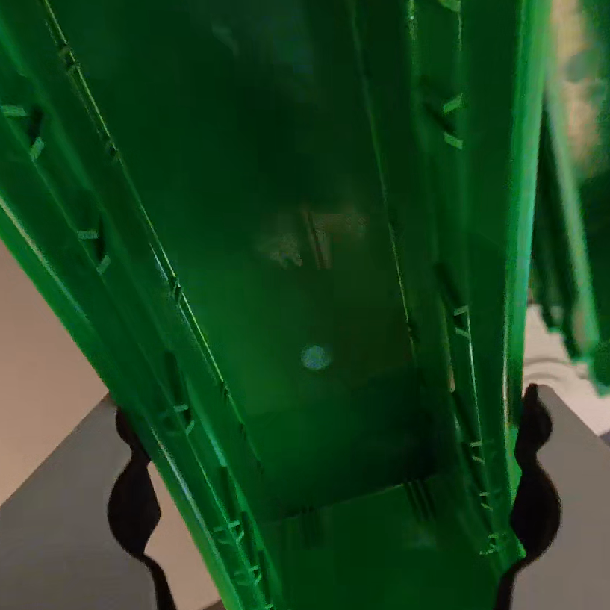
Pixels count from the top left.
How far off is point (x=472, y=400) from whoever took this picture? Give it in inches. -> 6.8 in
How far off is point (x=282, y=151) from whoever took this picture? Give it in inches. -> 7.9 in
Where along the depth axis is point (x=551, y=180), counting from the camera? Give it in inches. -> 8.4 in
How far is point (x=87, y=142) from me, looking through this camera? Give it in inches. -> 6.8 in
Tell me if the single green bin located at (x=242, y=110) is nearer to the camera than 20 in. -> Yes
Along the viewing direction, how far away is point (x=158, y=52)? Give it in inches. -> 7.3 in
